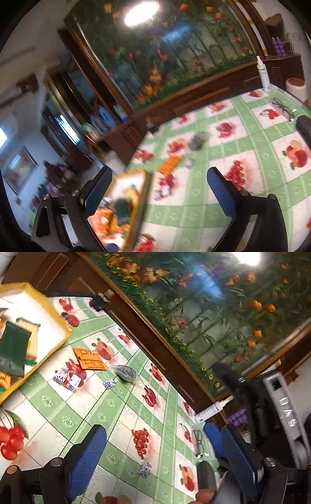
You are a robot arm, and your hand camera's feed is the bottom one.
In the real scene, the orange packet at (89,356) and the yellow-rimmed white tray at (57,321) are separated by 11.8 cm, point to point.
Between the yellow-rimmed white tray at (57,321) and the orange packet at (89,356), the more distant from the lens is the orange packet.
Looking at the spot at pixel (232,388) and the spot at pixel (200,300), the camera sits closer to the spot at pixel (232,388).
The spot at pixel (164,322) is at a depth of 137.9 cm.
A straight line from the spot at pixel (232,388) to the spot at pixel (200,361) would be 143.0 cm long.
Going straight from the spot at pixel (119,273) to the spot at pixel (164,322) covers 55.0 cm.
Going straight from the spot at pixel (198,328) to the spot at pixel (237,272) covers 60.9 cm.
